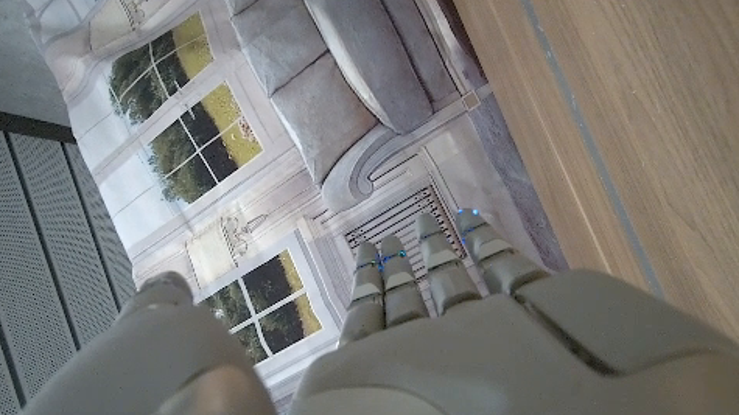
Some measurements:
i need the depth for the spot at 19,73 1.191 m.
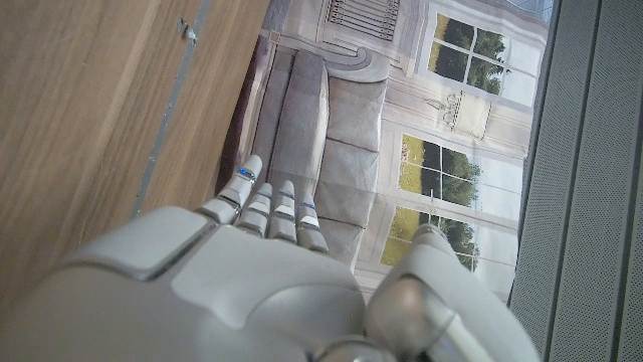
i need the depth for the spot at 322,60 0.583 m.
